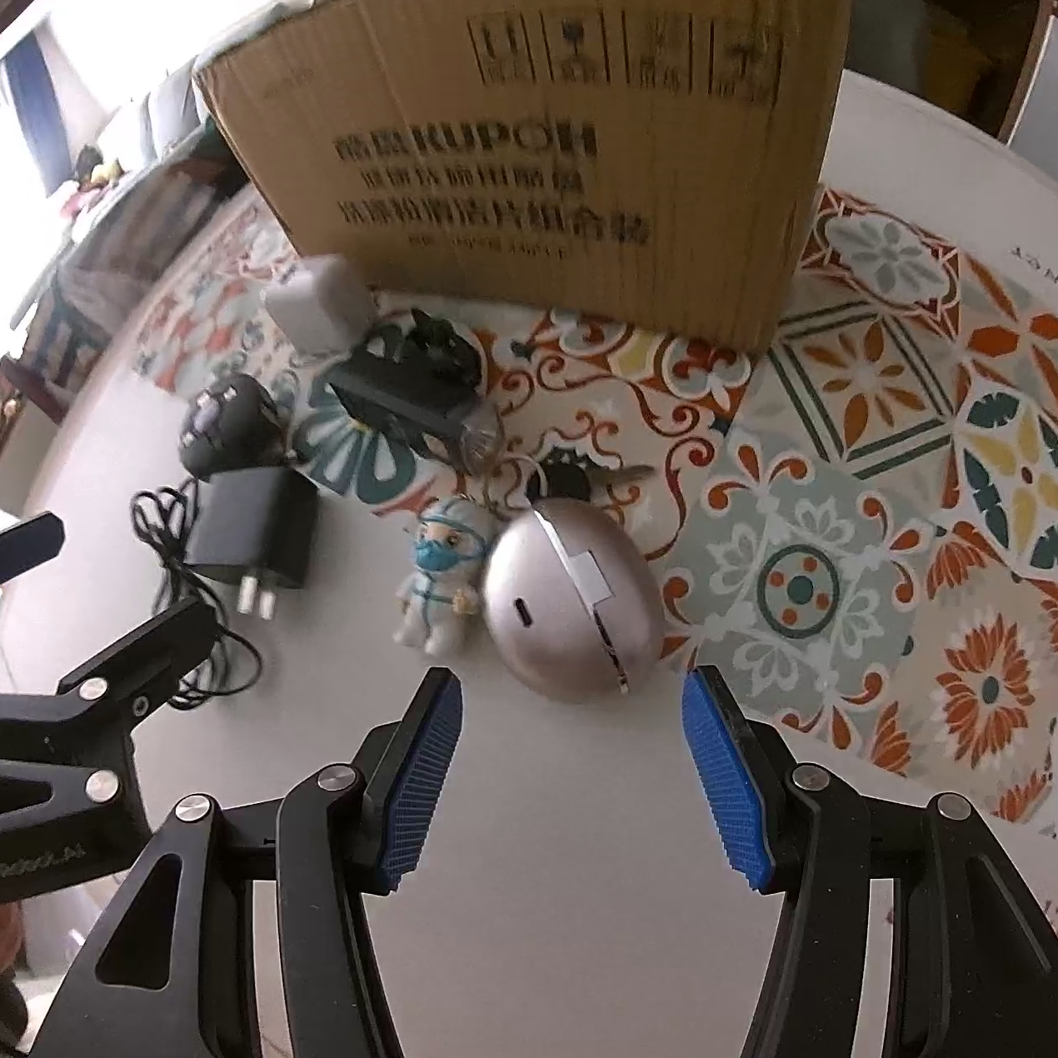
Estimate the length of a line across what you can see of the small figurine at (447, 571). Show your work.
True size ≈ 5.2 cm
Endpoints: (424, 650), (469, 499)
Size in pixels = sqrt((469 - 424)^2 + (650 - 499)^2) = 158 px
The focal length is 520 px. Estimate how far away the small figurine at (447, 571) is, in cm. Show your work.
Depth = focal length * true size / size in pixels = 520 * 5.2 / 158 = 17.1 cm
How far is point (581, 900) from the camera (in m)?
0.142
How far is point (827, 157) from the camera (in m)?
0.237
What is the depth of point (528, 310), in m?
0.213
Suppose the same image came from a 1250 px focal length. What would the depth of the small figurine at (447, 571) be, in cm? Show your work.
Depth = focal length * true size / size in pixels = 1250 * 5.2 / 158 = 41.1 cm
